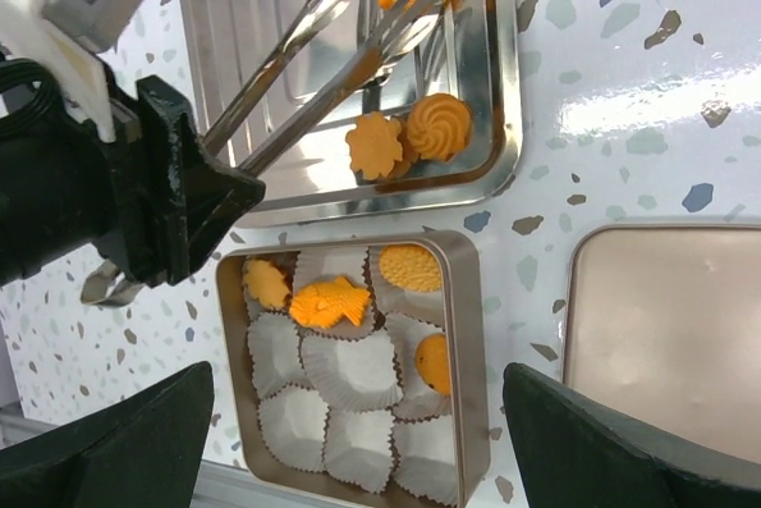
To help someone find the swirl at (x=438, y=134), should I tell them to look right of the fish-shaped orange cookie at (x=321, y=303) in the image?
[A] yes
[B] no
A
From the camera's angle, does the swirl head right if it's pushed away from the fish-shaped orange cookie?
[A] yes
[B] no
A
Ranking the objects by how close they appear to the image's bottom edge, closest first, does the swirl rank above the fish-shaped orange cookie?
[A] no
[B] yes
A
